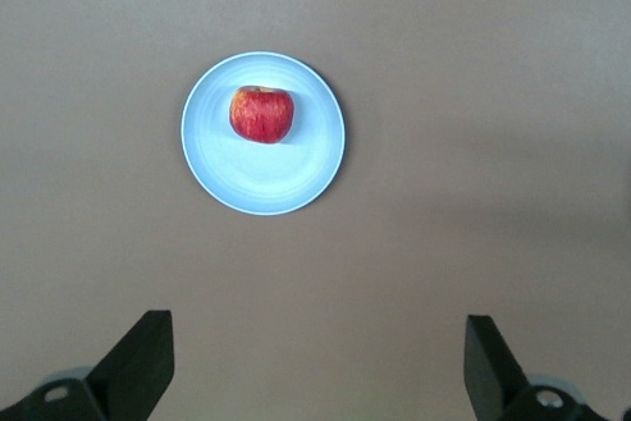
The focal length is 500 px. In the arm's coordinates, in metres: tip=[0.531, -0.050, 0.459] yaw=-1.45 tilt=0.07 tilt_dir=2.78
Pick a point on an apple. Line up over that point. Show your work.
Apple: pixel (263, 111)
Going straight down, the gripper lands at: (354, 151)
Offset right in the image: about -0.098 m
Offset up in the image: about 0.055 m
Image right, in the arm's axes = (cos(yaw), sin(yaw)) = (cos(-1.45), sin(-1.45)) = (0.121, -0.993)
Image up, in the arm's axes = (-sin(yaw), cos(yaw)) = (0.993, 0.121)
Move = offset right * image right + offset up * image up = -0.098 * (0.121, -0.993) + 0.055 * (0.993, 0.121) = (0.043, 0.104) m
Target = tip + move = (0.531, -0.050) + (0.043, 0.104) = (0.574, 0.054) m
Distance to move = sqrt(0.043^2 + 0.104^2) = 0.113 m
Already lined up (within 0.02 m)? 0.113 >= 0.02, so no
